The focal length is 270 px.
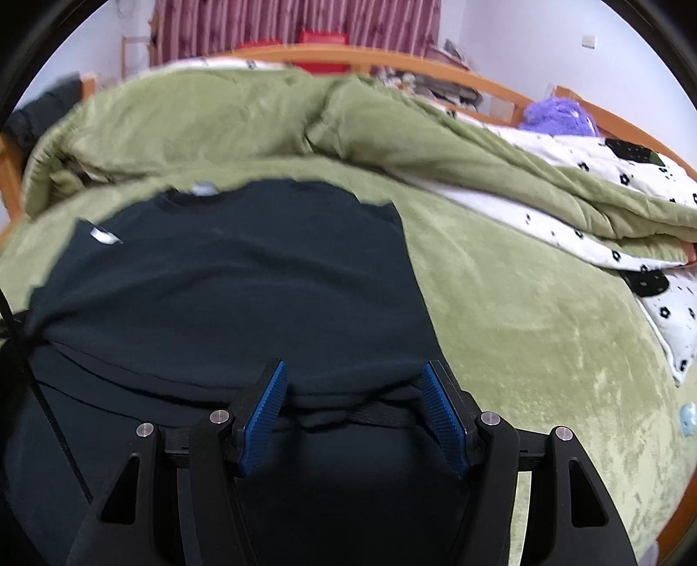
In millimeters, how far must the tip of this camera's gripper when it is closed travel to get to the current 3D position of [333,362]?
30

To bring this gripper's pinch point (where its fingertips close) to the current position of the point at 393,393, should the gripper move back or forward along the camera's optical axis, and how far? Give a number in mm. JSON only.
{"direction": "forward", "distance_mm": 24}

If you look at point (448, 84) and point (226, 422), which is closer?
point (226, 422)

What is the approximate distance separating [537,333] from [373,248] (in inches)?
7.56

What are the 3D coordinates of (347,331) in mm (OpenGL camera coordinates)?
(-4, -23, -179)

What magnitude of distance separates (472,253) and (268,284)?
234mm

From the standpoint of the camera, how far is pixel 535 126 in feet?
2.175

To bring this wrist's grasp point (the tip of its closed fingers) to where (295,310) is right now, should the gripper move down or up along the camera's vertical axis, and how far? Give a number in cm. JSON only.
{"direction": "up", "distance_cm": 2.7}

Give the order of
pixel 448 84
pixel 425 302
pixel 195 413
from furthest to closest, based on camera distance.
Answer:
pixel 448 84, pixel 425 302, pixel 195 413

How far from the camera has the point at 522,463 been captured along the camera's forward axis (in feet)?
0.199

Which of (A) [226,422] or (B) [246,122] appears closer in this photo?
(A) [226,422]

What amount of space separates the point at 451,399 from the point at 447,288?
183 mm

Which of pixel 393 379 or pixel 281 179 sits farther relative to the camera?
pixel 281 179

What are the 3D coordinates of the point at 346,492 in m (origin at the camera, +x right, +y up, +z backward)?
(-0.004, -0.114, -0.126)

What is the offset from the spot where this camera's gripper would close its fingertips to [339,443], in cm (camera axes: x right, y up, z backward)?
(-1.0, -5.3, -1.9)

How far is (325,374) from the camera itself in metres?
0.148

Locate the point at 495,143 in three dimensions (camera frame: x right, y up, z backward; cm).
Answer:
(26.3, 28.4, -39.0)

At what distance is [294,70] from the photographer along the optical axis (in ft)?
1.635

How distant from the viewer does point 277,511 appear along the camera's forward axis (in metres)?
0.113

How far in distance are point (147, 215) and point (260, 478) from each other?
1.164 feet

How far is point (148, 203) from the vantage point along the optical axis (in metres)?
0.297

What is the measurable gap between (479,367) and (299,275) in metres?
0.169

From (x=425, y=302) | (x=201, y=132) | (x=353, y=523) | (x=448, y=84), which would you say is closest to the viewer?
(x=353, y=523)

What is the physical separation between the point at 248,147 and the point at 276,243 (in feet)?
0.987

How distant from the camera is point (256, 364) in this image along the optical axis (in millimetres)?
164

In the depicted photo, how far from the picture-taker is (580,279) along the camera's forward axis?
0.307 meters

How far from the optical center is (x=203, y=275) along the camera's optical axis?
0.688 feet
